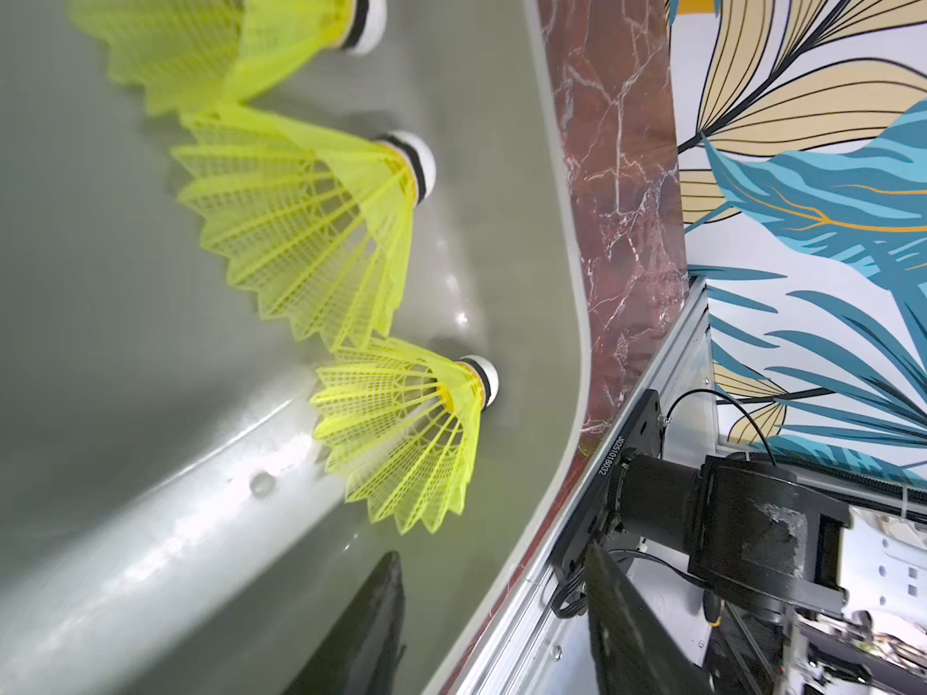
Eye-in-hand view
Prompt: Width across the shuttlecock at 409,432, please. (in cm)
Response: 6.1 centimetres

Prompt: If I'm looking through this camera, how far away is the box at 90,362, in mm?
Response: 101 millimetres

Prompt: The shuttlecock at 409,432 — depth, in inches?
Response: 6.7 inches

